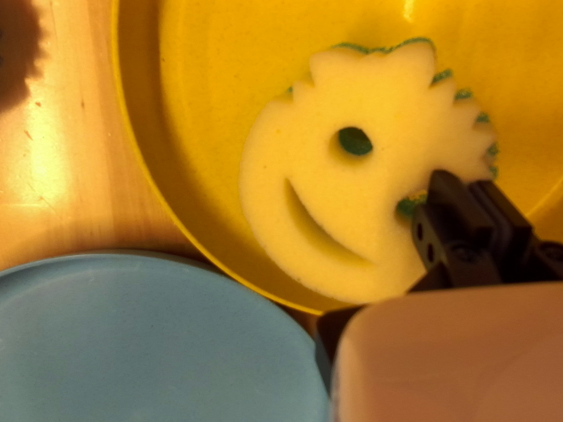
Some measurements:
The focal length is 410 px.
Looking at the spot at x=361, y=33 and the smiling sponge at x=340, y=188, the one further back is the spot at x=361, y=33.
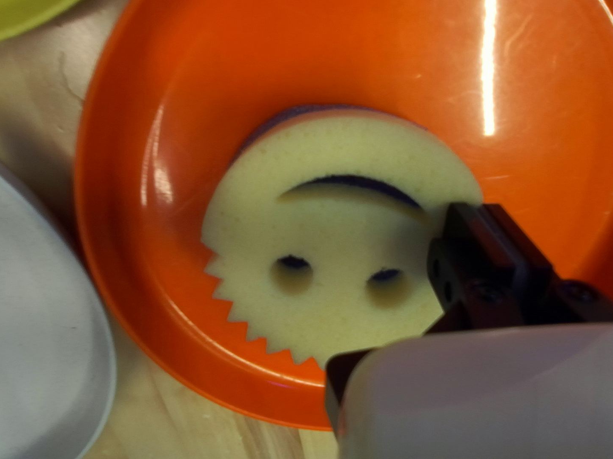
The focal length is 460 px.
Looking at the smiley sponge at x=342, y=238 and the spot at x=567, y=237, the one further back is the spot at x=567, y=237.
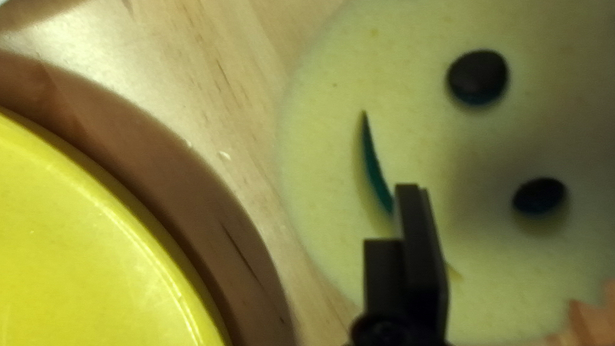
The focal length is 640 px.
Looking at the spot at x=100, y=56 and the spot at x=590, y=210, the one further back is the spot at x=100, y=56.
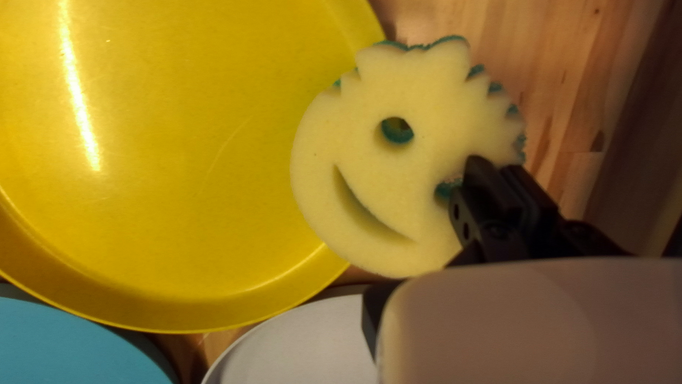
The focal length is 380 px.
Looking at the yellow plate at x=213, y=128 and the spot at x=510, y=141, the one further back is the yellow plate at x=213, y=128.
